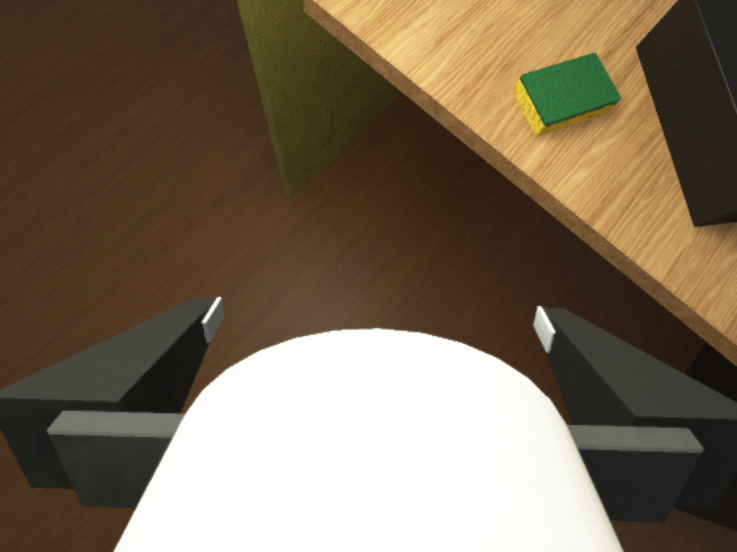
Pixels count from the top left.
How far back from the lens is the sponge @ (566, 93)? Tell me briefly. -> It's 42.5 centimeters away.
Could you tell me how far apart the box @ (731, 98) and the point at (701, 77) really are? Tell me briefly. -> Close to 4.0 centimeters.
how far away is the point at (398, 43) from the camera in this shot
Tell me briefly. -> Maybe 45.2 centimeters.
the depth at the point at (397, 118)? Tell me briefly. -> 119.5 centimeters.
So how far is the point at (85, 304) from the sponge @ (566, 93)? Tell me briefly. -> Roughly 104.6 centimeters.
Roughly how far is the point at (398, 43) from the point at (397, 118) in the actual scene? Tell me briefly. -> Somewhere around 76.8 centimeters.
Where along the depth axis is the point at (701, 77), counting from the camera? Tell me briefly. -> It's about 40.1 centimeters away.
